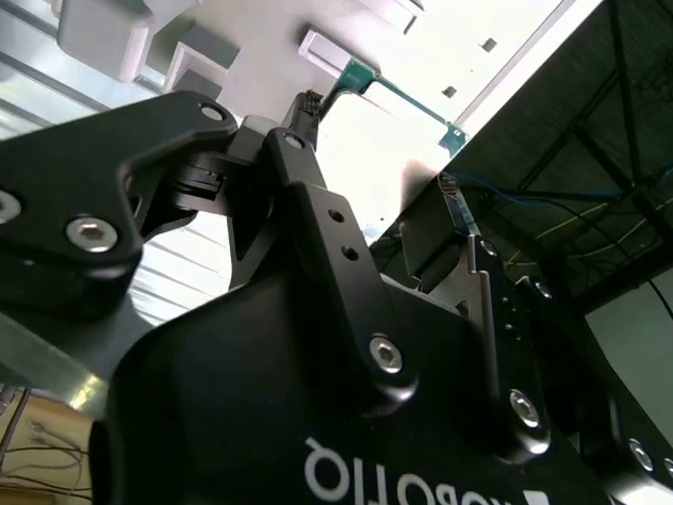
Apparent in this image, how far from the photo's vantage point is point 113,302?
0.065 metres

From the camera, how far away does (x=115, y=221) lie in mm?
67

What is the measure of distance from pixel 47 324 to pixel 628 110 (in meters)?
1.205

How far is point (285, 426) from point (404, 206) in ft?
0.392

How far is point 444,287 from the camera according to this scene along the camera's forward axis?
0.408 ft

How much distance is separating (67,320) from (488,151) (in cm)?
129.2

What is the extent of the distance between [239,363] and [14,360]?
3.2 centimetres

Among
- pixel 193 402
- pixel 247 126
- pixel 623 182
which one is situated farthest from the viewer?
pixel 623 182

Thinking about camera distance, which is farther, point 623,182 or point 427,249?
point 623,182

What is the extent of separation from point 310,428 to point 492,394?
0.036 meters

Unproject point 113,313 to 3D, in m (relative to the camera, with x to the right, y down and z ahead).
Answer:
(-0.035, 0.010, 0.067)

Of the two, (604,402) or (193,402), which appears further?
(604,402)

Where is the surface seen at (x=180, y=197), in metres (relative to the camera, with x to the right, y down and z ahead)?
(-0.040, -0.014, 0.109)

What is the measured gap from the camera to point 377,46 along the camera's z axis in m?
0.280

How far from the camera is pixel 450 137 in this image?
0.498ft

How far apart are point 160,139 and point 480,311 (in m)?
0.081

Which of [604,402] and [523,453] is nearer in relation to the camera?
[523,453]

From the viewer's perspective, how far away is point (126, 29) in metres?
0.154

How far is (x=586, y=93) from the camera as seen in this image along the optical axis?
110.4 cm

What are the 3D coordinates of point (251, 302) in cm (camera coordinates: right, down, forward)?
(-1.5, 0.9, 7.5)

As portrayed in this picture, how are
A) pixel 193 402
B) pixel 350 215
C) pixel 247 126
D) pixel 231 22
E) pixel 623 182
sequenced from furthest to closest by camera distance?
pixel 623 182
pixel 231 22
pixel 247 126
pixel 350 215
pixel 193 402

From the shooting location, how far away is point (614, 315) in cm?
120.5

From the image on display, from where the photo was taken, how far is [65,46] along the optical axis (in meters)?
0.158
